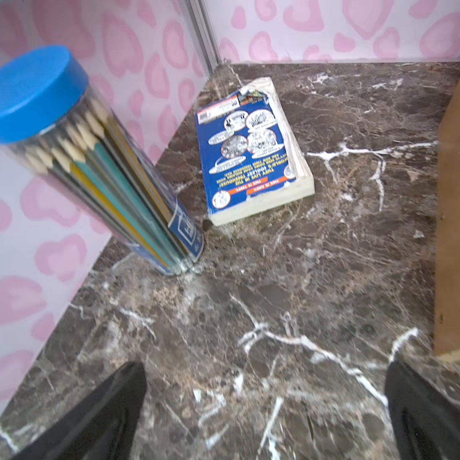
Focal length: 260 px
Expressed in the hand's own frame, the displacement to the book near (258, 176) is one centimetre to the left, zero centimetres up and twenty-four centimetres forward.
